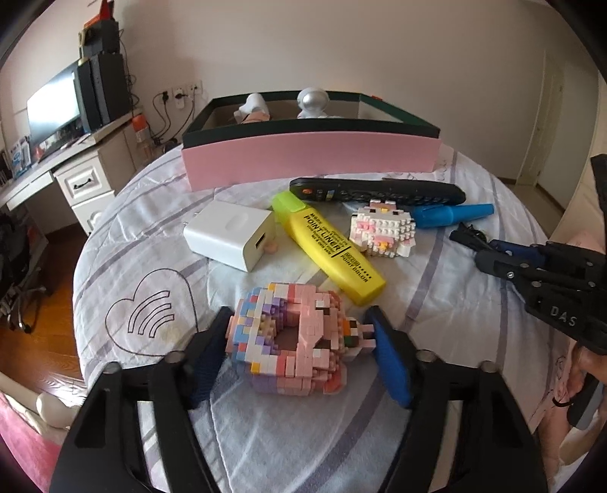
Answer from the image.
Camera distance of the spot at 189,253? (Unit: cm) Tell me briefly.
Around 14.4 cm.
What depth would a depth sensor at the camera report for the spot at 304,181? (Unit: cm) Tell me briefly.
Looks like 15.8 cm.
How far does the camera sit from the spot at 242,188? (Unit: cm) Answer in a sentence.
Its depth is about 20.2 cm.
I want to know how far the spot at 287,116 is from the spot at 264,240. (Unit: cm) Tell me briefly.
Approximately 32.1 cm.
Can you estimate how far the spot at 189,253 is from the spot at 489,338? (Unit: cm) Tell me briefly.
About 19.7 cm apart.
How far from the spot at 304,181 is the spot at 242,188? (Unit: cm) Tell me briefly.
Estimated: 7.0 cm.
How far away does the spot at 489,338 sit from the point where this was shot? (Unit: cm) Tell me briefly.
Estimated at 9.5 cm.
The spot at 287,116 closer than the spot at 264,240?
No
